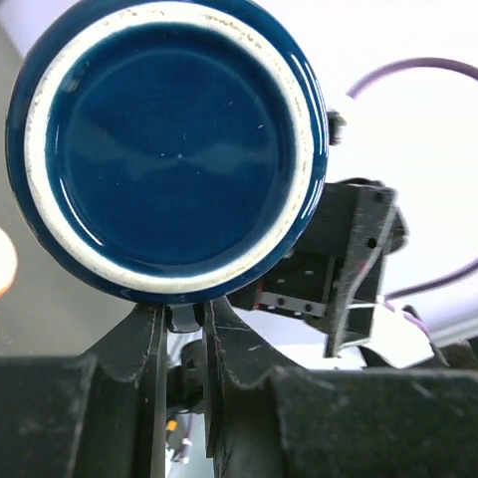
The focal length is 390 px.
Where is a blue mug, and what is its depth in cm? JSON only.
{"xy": [168, 134], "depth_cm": 9.1}
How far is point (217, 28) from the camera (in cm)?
8.0
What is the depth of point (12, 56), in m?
0.71
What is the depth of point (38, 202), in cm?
9.0
